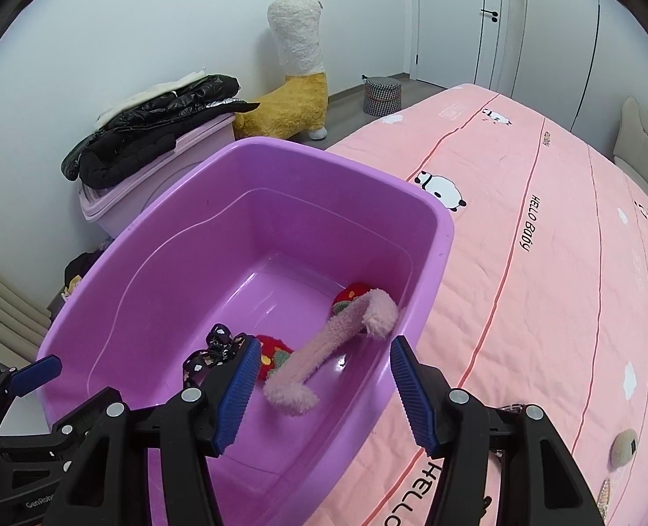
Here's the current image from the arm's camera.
Give the pixel coordinates of the purple plastic tub. Write none for anything that's not in the picture.
=> <157, 253>
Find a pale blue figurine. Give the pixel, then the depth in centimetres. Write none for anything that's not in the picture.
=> none
Camera-to-pink panda bedspread located at <545, 253> range? Write none for anything that's not in the picture.
=> 39.2 cm
Where in the image do you see a black bow headband, and how far from the camera (in centimetres)? Write none for anything that's not in the picture.
=> <212, 352>, 30.5 cm
between the point at <422, 227> and the point at <352, 276> which is further from camera
=> the point at <352, 276>
